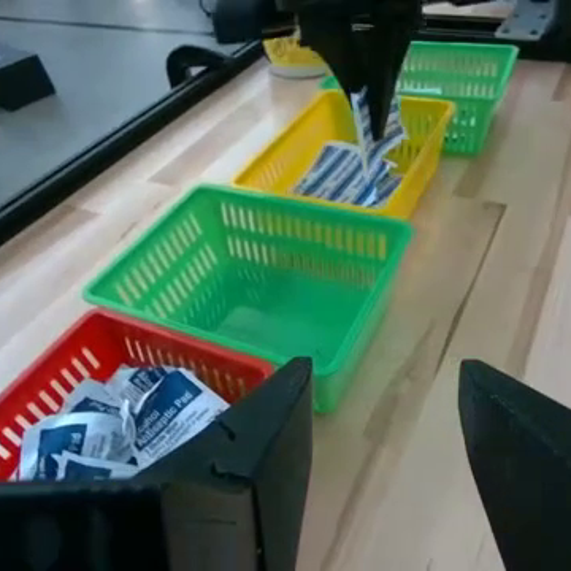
Calculate the tool-frame translation, excluding approach, that aligns the gripper with the yellow bin at [272, 175]. Answer in meters.
Answer:
left 0.062 m / up 0.007 m
What forward advance puts the fingertips level with the yellow bin at [272, 175] (meters)?
Answer:
0.280 m
how far do the fingers have to go forward to get to the white packet at [81, 433]
Answer in meters.
Answer:
0.083 m
need the TCP aimed at the white packet at [81, 433], camera frame up or down?
Answer:
down
need to line the fingers up with the white packet at [81, 433], which way, left or right?
Answer:
left
